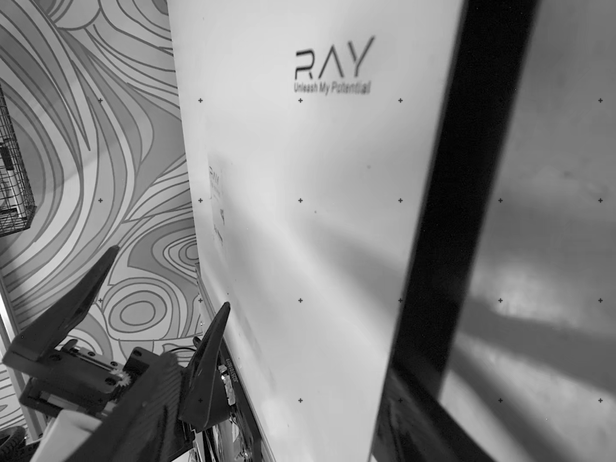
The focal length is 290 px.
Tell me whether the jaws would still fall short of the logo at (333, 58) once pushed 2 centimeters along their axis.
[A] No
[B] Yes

[B]

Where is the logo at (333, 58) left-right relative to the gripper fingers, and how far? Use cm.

right by 1.9 centimeters

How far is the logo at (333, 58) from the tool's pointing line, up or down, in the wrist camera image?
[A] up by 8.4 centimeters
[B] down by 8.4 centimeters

[A]

